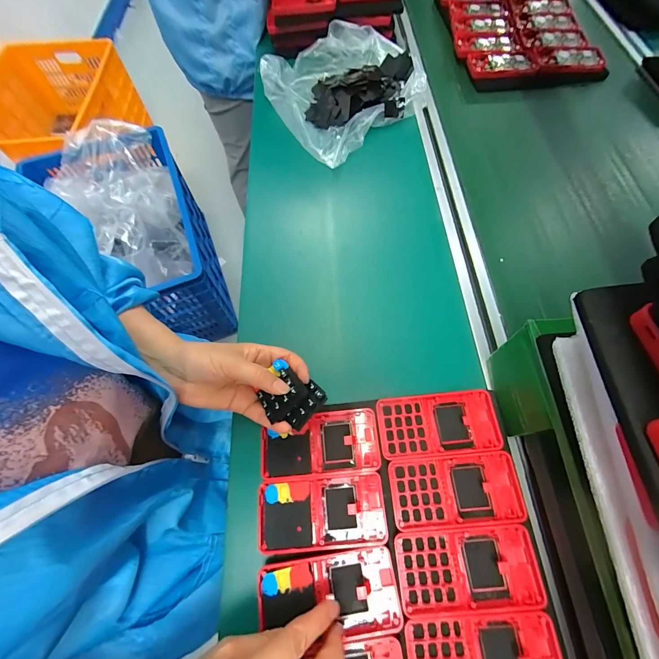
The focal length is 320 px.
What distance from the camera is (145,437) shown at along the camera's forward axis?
31.6 cm

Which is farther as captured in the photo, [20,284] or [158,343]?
[158,343]

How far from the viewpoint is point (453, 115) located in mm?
658

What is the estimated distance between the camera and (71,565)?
199 mm

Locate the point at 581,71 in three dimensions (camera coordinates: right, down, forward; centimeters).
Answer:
(50.0, -51.2, 61.7)

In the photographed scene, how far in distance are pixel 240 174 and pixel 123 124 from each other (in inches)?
18.89

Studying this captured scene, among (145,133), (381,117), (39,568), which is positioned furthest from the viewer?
(145,133)

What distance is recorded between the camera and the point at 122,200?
1.074 m

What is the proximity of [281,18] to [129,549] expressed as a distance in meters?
0.872

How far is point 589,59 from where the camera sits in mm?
617

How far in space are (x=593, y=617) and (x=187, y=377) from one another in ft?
1.431

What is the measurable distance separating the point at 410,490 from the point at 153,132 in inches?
55.90

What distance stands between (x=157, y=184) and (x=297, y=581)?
135.7 centimetres

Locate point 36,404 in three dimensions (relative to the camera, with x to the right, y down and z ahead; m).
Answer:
(-0.188, 0.048, 0.206)

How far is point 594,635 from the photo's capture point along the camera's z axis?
0.282 m

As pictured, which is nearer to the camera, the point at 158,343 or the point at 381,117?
the point at 158,343

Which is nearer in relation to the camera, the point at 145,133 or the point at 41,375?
the point at 41,375

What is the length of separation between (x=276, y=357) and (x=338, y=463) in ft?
0.425

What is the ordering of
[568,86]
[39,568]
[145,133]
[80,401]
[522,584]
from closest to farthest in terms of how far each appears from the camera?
[39,568]
[80,401]
[522,584]
[568,86]
[145,133]

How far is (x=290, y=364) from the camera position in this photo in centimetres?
33.1

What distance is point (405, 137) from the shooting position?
1.784 feet

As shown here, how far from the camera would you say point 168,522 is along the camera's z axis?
30.3 centimetres

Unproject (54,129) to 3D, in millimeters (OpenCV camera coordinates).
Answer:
(-1506, -1095, 1745)
